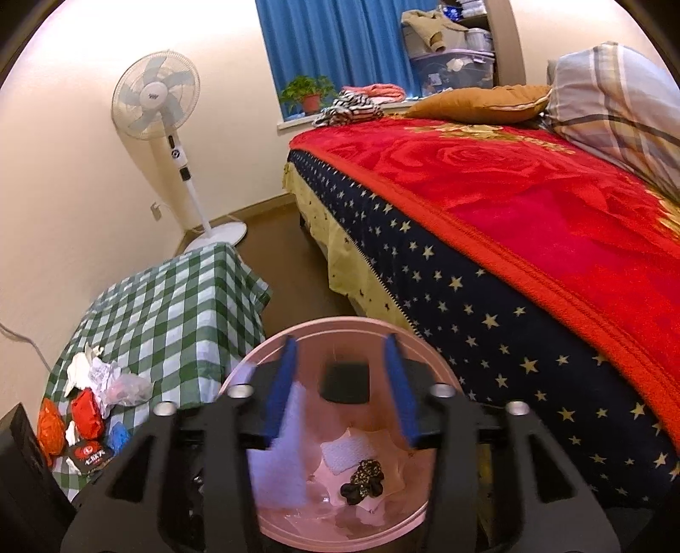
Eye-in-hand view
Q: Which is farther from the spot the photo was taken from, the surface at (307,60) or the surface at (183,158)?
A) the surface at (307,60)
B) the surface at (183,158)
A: A) the surface at (307,60)
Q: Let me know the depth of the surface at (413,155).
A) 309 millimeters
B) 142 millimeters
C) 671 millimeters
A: A) 309 millimeters
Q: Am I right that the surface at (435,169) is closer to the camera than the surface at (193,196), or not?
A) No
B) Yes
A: B) Yes
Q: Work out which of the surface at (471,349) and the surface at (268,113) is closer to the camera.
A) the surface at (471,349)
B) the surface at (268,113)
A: A) the surface at (471,349)
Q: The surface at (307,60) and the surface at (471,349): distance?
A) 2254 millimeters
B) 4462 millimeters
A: A) 2254 millimeters
